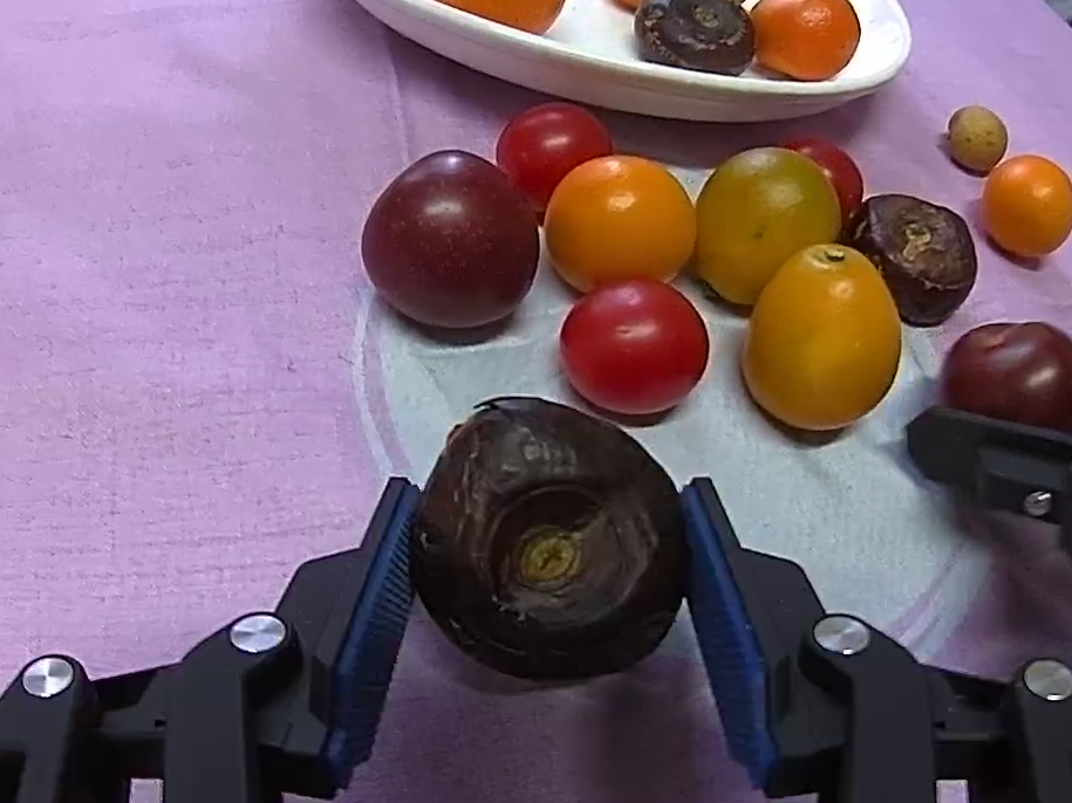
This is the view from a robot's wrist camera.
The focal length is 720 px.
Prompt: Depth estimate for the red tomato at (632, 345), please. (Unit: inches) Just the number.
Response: 5.7

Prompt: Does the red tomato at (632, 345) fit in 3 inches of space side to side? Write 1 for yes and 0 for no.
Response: 1

